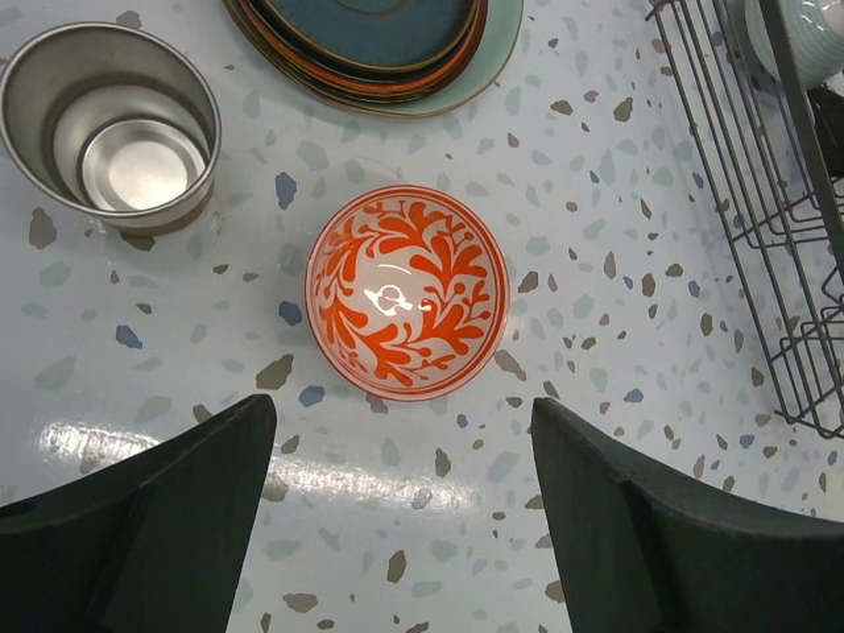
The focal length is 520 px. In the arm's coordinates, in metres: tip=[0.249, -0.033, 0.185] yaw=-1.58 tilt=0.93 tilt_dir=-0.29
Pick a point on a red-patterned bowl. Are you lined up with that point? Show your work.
Red-patterned bowl: pixel (406, 290)
Where the gripper would land if lowered vertically: (312, 370)
Offset right in the image ~ 0.055 m
Offset up in the image ~ 0.050 m
Image right, in the arm's axes = (cos(yaw), sin(yaw)) = (cos(-1.58), sin(-1.58)) = (-0.009, -1.000)
Image up, in the arm's axes = (-sin(yaw), cos(yaw)) = (1.000, -0.009)
Move = offset right * image right + offset up * image up = 0.055 * (-0.009, -1.000) + 0.050 * (1.000, -0.009) = (0.050, -0.055) m
Target = tip + move = (0.249, -0.033) + (0.050, -0.055) = (0.299, -0.088) m
Length of the move = sqrt(0.050**2 + (-0.055)**2) = 0.074 m
Lined up (within 0.02 m)? 0.074 >= 0.02, so no
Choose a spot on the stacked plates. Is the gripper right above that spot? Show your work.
Stacked plates: pixel (371, 34)
Where the gripper would land if lowered vertically: (312, 370)
Offset right in the image ~ 0.021 m
Offset up in the image ~ 0.185 m
Image right, in the arm's axes = (cos(yaw), sin(yaw)) = (cos(-1.58), sin(-1.58)) = (-0.009, -1.000)
Image up, in the arm's axes = (-sin(yaw), cos(yaw)) = (1.000, -0.009)
Move = offset right * image right + offset up * image up = 0.021 * (-0.009, -1.000) + 0.185 * (1.000, -0.009) = (0.185, -0.023) m
Target = tip + move = (0.249, -0.033) + (0.185, -0.023) = (0.434, -0.056) m
Length of the move = sqrt(0.185**2 + (-0.023)**2) = 0.186 m
Lined up (within 0.02 m)? 0.186 >= 0.02, so no
